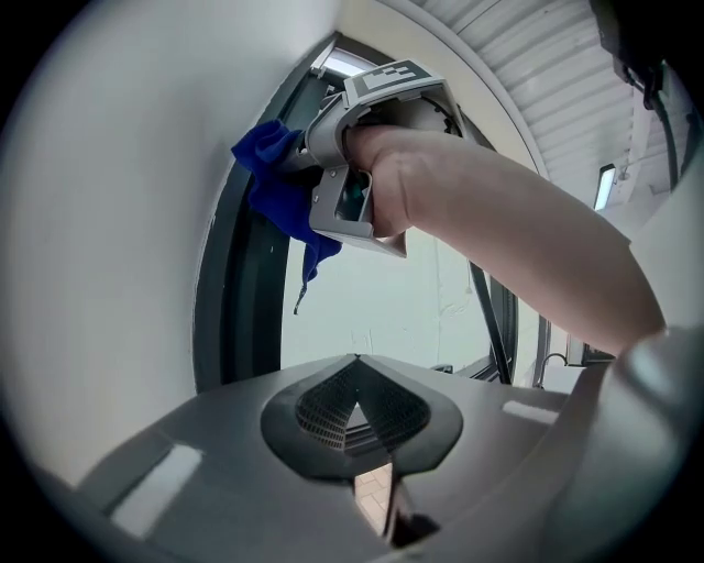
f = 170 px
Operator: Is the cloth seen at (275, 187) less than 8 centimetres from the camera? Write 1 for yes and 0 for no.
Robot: 0
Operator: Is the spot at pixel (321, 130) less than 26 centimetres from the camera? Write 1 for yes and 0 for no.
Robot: 1
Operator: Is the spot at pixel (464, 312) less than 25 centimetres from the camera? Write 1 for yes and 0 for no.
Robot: 0
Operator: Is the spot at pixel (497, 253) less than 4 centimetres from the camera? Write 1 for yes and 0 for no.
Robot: 0
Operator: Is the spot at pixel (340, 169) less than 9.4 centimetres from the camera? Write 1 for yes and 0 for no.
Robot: 0
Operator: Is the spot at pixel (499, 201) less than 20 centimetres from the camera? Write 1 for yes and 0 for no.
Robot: 1
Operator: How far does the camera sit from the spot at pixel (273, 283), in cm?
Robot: 18.2 centimetres from the camera.
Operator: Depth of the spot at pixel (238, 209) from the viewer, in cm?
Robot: Maybe 16.3 centimetres.
